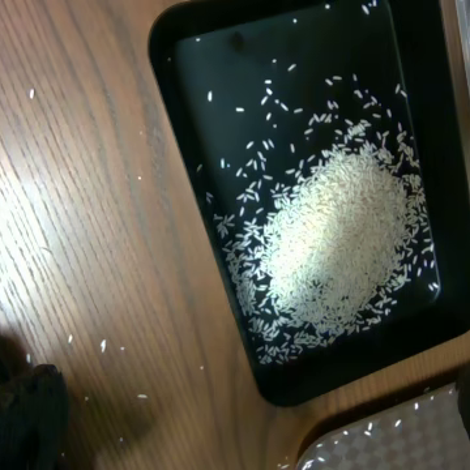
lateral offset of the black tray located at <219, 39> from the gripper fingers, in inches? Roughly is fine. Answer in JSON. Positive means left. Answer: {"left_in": 1}
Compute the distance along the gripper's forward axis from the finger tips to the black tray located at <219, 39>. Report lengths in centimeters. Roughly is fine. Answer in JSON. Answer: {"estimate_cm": 24}
